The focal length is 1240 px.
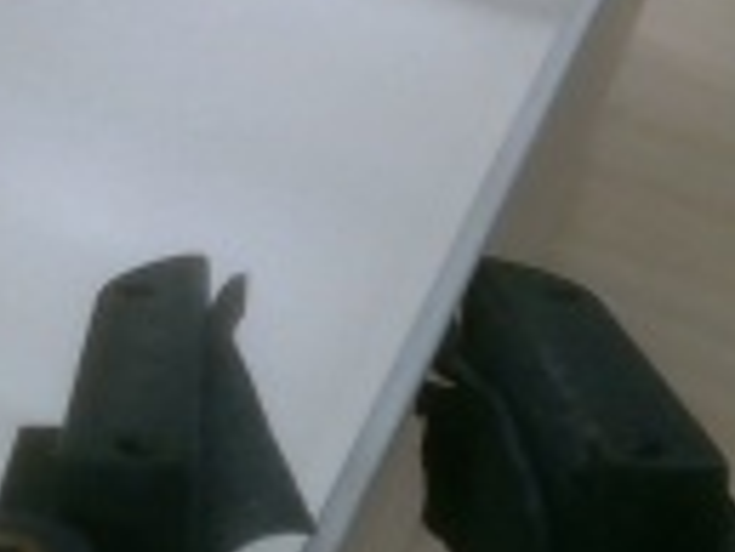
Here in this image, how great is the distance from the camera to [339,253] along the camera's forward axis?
10.65 inches

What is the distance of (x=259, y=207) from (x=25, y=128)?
0.059 metres

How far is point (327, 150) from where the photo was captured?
28.4 centimetres

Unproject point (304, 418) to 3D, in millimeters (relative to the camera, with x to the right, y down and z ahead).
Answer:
(-13, 29, 251)

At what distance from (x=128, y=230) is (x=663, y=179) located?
121 mm

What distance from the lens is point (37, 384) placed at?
0.812 feet

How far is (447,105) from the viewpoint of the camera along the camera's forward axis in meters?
0.292

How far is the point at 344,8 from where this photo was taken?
1.004 feet

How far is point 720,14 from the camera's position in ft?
1.040

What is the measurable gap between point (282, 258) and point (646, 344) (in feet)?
0.258

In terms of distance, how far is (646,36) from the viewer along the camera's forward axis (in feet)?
1.021

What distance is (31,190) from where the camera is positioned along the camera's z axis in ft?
0.894

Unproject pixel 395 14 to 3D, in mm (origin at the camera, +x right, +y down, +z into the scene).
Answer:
(6, -64, 306)

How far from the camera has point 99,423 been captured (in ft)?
0.254

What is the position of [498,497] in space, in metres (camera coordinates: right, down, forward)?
(0.009, 0.015, 0.085)
